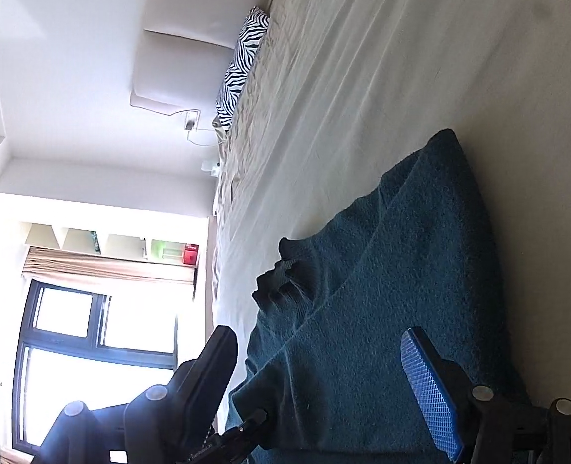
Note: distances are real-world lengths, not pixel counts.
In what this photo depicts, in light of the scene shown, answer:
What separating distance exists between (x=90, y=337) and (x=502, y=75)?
9.703ft

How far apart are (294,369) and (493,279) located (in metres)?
0.24

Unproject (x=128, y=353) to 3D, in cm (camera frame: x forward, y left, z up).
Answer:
(225.6, 137.7, -100.8)

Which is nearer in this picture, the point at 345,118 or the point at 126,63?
the point at 345,118

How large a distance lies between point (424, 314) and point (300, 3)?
774mm

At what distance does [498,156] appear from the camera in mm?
129

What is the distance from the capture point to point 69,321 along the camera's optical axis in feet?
7.28

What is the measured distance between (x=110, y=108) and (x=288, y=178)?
6.450 ft

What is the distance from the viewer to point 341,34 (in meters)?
0.34

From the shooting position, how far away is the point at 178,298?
2599 mm

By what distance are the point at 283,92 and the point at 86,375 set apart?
267.0 centimetres

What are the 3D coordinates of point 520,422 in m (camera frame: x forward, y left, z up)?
(0.054, -0.064, -0.053)

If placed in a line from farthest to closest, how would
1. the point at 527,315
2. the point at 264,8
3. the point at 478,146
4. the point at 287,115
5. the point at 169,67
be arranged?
1. the point at 169,67
2. the point at 264,8
3. the point at 287,115
4. the point at 478,146
5. the point at 527,315

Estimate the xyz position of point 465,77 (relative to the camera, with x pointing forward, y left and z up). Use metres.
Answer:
(0.151, -0.108, 0.099)

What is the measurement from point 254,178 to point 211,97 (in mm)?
1313

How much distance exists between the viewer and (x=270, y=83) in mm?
742

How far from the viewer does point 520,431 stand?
0.167 feet

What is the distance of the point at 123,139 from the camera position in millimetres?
1998

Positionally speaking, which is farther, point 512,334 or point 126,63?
point 126,63

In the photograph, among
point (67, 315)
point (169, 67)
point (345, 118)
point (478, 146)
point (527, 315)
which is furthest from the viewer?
point (67, 315)

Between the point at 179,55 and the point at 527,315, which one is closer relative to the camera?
the point at 527,315

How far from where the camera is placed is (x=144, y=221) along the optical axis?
2156 mm

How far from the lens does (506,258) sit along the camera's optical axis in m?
0.12
